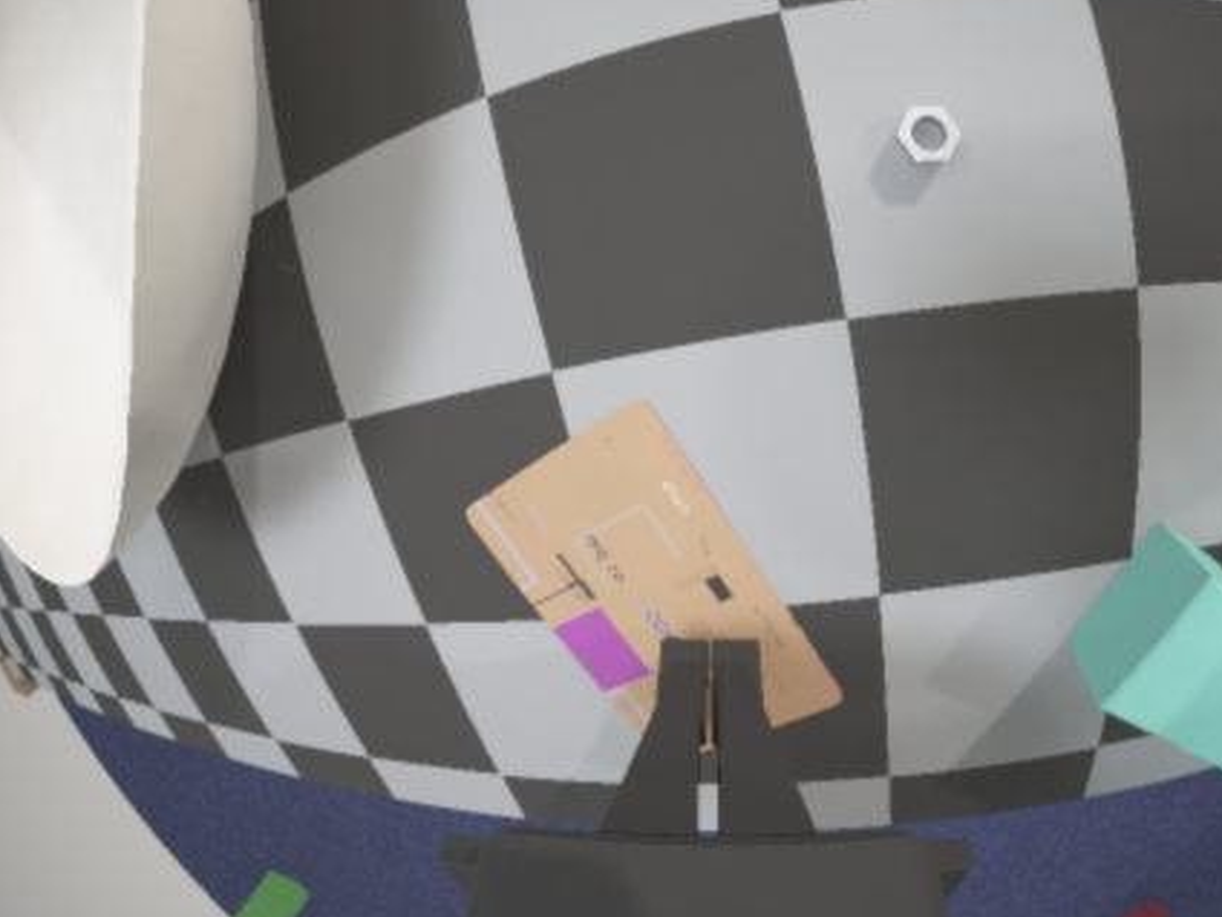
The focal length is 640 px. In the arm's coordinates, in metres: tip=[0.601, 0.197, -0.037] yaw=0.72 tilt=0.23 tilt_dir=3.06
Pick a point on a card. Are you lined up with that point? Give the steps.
Card: at (641, 566)
Spot straight below the gripper: (714, 634)
Offset right in the image ≈ -0.017 m
Offset up in the image ≈ 0.017 m
Image right, in the arm's axes = (cos(yaw), sin(yaw)) = (cos(0.72), sin(0.72)) = (0.752, 0.659)
Image up, in the arm's axes = (-sin(yaw), cos(yaw)) = (-0.659, 0.752)
Move = offset right × image right + offset up × image up = -0.017 × (0.752, 0.659) + 0.017 × (-0.659, 0.752) = (-0.024, 0.002) m
Goal = tip + move = (0.601, 0.197) + (-0.024, 0.002) = (0.577, 0.199) m
Length of the move = √((-0.024)² + 0.002²) = 0.024 m
Lined up (within 0.02 m)? 0.024 ≥ 0.02, so no
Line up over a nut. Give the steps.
Nut: at (940, 122)
Spot straight below the gripper: (714, 634)
Offset right in the image ≈ 0.039 m
Offset up in the image ≈ 0.108 m
Image right, in the arm's axes = (cos(yaw), sin(yaw)) = (cos(0.72), sin(0.72)) = (0.752, 0.659)
Image up, in the arm's axes = (-sin(yaw), cos(yaw)) = (-0.659, 0.752)
Move = offset right × image right + offset up × image up = 0.039 × (0.752, 0.659) + 0.108 × (-0.659, 0.752) = (-0.042, 0.107) m
Goal = tip + move = (0.601, 0.197) + (-0.042, 0.107) = (0.559, 0.304) m
Length of the move = √((-0.042)² + 0.107²) = 0.115 m
Lined up to begin with (within 0.02 m)? 0.115 ≥ 0.02, so no
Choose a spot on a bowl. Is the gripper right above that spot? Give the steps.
Bowl: at (79, 220)
Spot straight below the gripper: (714, 634)
Offset right in the image ≈ -0.213 m
Offset up in the image ≈ 0.121 m
Image right, in the arm's axes = (cos(yaw), sin(yaw)) = (cos(0.72), sin(0.72)) = (0.752, 0.659)
Image up, in the arm's axes = (-sin(yaw), cos(yaw)) = (-0.659, 0.752)
Move = offset right × image right + offset up × image up = -0.213 × (0.752, 0.659) + 0.121 × (-0.659, 0.752) = (-0.240, -0.049) m
Goal = tip + move = (0.601, 0.197) + (-0.240, -0.049) = (0.361, 0.148) m
Length of the move = √((-0.240)² + (-0.049)²) = 0.245 m
Lined up (within 0.02 m)? 0.245 ≥ 0.02, so no
